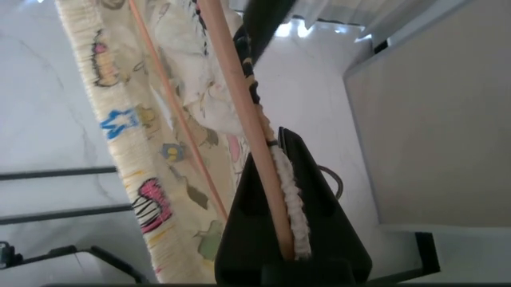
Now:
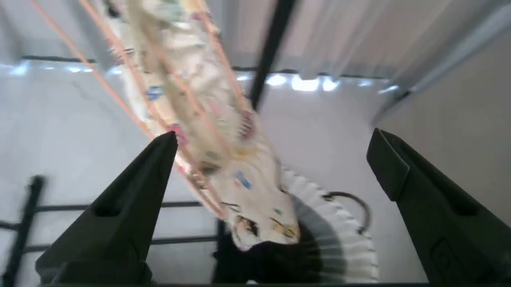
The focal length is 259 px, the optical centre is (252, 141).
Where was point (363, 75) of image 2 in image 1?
[340, 20]
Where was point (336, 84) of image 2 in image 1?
[311, 29]
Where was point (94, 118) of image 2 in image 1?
[19, 65]
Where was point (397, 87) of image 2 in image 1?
[372, 36]
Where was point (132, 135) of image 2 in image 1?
[74, 87]
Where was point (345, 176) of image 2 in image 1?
[314, 132]
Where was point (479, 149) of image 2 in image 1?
[448, 112]
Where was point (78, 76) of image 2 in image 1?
out of view
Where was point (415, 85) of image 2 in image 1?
[391, 36]
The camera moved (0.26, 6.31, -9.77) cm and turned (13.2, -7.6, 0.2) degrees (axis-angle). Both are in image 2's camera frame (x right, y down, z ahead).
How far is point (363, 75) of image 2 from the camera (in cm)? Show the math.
Same point in image 1: (340, 20)
Lens distortion: small
Without the rotation = (340, 20) rotated by (-13.2, 7.6, -0.2) degrees = (371, 82)
Shift in x = 371 − 363 = 8 px, too small to triangulate
Depth ≈ 153.0 cm
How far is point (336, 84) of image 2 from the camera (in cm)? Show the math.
Same point in image 1: (311, 29)
Lens distortion: small
Without the rotation = (311, 29) rotated by (-13.2, 7.6, -0.2) degrees = (343, 91)
Shift in x = 343 − 336 = 7 px, too small to triangulate
Depth ≈ 149.6 cm
